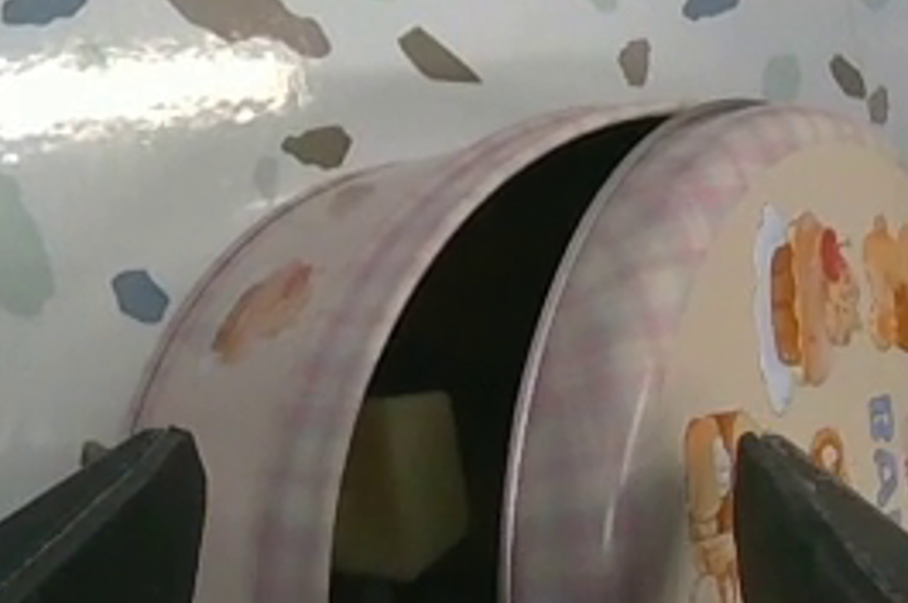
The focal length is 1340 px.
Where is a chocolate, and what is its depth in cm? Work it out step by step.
Location: (412, 460)
Opposite edges: (398, 581), (411, 396)
Size in pixels = sqrt((411 - 398)**2 + (581 - 396)**2) = 185 px
Real size ~ 2.8 cm
Depth = focal length * real size / size in pixels = 1340 * 2.8 / 185 = 20.3 cm
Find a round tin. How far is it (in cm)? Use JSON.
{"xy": [258, 440], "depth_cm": 17.0}
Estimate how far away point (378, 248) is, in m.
0.177
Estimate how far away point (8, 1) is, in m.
0.202
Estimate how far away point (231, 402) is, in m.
0.180
